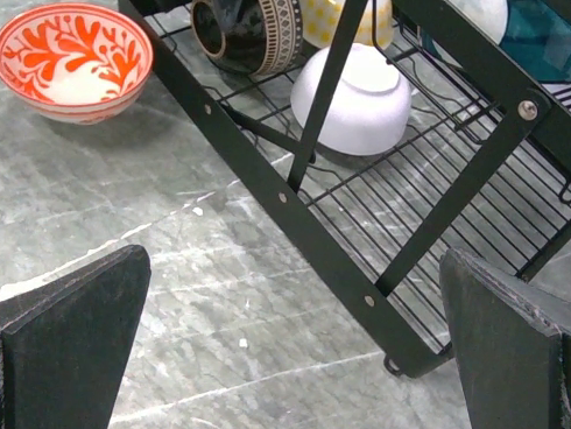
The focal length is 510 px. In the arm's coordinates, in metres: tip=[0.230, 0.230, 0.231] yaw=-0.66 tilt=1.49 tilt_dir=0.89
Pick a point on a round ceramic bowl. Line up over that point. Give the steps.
Round ceramic bowl: at (72, 50)
Going straight down, the gripper lands at: (225, 417)
Offset right in the picture ≈ -0.161 m
Offset up in the picture ≈ 0.280 m
Picture right, in the arm's axes = (cos(yaw), sin(yaw)) = (cos(-0.66), sin(-0.66)) = (0.790, -0.613)
Picture up, in the arm's axes = (-sin(yaw), cos(yaw)) = (0.613, 0.790)
Move = offset right × picture right + offset up × picture up = -0.161 × (0.790, -0.613) + 0.280 × (0.613, 0.790) = (0.044, 0.320) m
New position = tip + move = (0.230, 0.230) + (0.044, 0.320) = (0.274, 0.550) m
Distance to move = √(0.044² + 0.320²) = 0.323 m
Already lined up (within 0.02 m)? 0.323 ≥ 0.02, so no
